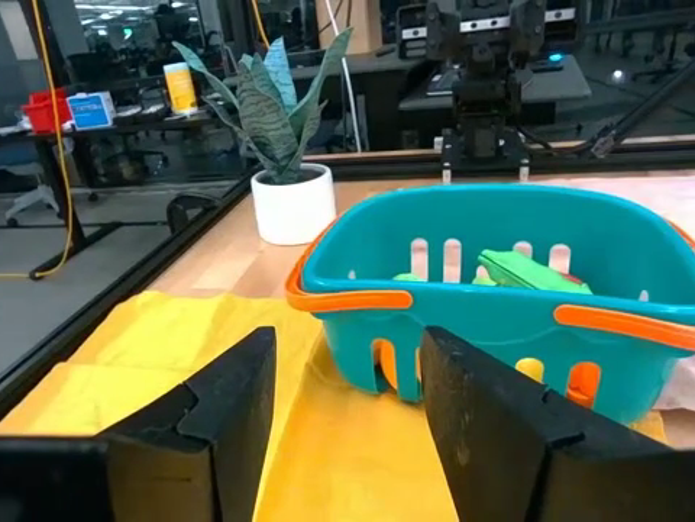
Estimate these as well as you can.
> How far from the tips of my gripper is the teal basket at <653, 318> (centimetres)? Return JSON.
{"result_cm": 17.9}
